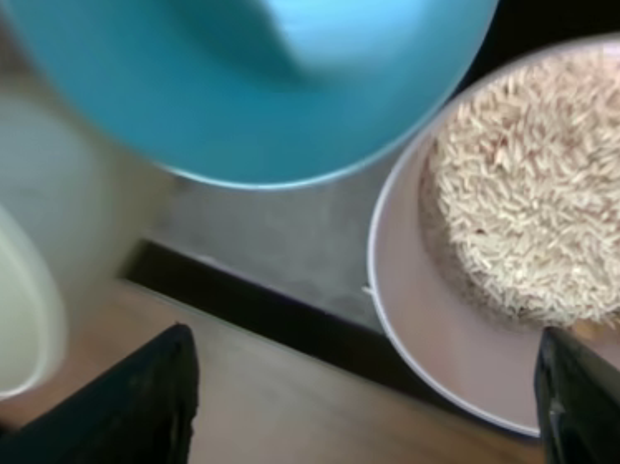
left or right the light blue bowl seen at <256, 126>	Left.
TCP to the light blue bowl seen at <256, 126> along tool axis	71 millimetres.
